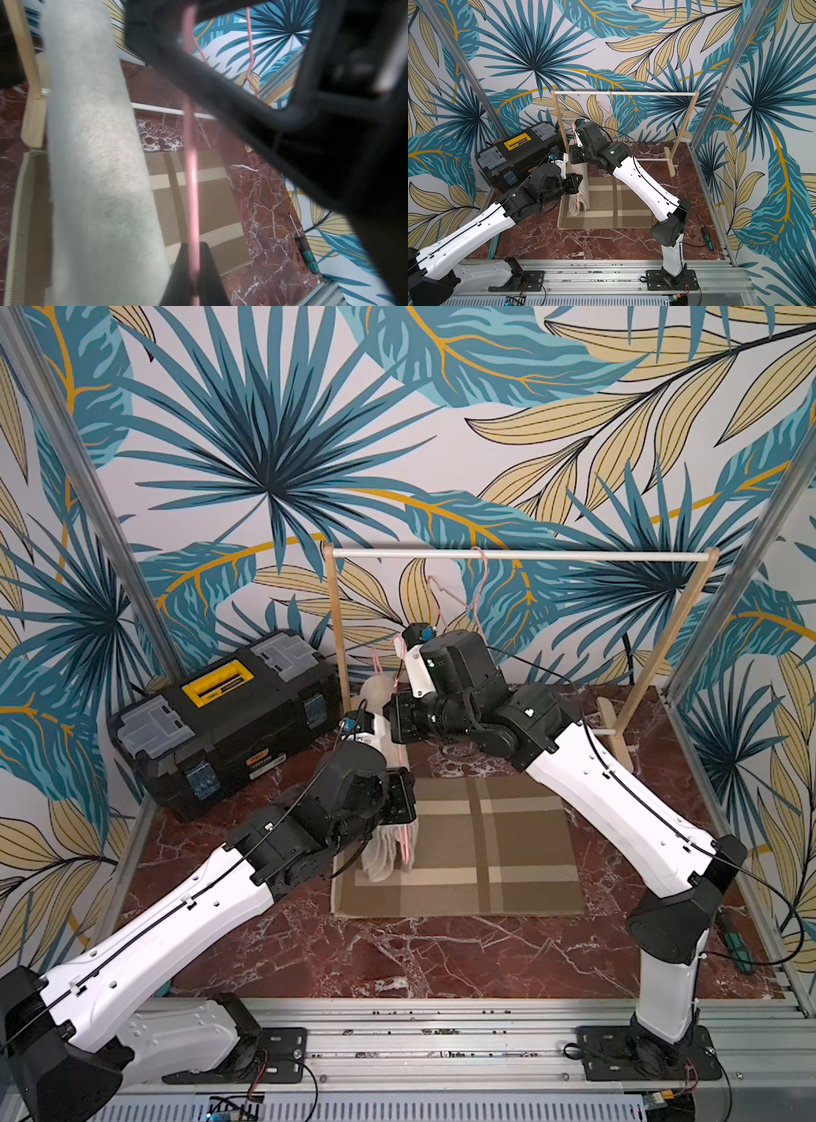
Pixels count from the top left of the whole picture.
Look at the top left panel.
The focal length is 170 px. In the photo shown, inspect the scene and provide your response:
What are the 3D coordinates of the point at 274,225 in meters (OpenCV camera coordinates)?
(0.221, 0.218, 0.563)

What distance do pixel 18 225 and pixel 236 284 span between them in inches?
17.28

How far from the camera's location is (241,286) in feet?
1.36

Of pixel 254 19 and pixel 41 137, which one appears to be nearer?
pixel 41 137

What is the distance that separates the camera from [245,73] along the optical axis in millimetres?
717

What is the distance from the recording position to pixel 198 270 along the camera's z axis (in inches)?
2.85

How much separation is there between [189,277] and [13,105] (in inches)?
17.48

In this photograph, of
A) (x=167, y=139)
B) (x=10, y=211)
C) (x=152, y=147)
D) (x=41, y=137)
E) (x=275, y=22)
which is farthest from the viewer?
(x=275, y=22)

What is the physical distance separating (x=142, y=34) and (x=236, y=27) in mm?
593

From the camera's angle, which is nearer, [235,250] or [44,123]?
[44,123]

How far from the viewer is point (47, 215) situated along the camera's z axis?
26.3 centimetres

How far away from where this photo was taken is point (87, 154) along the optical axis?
134mm

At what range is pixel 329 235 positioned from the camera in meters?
0.63

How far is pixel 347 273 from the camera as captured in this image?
0.59 m

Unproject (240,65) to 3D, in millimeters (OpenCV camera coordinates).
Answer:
(142, -317, 678)

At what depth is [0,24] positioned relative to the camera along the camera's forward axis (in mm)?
226

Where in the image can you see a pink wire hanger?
[191, 159]

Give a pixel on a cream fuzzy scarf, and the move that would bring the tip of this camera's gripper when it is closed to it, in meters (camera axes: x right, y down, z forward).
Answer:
(97, 159), offset (-0.081, -0.045, 0.039)

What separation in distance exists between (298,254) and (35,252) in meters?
0.67
